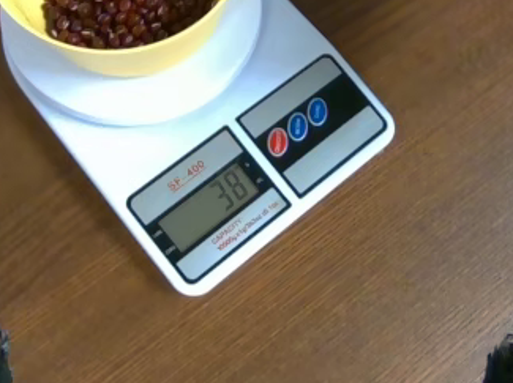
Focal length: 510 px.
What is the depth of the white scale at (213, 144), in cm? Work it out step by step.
True span ≈ 15.0 cm
Edge pixels: (84, 169), (290, 4)
Span in the image = √((290 − 84)² + (169 − 4)²) = 264 px
Distance from the camera = focal length × true span ÷ span in the image = 510 × 15.0 ÷ 264 = 29.0 cm
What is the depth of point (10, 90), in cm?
30.2
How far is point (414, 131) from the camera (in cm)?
30.6
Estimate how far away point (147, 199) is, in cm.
26.5
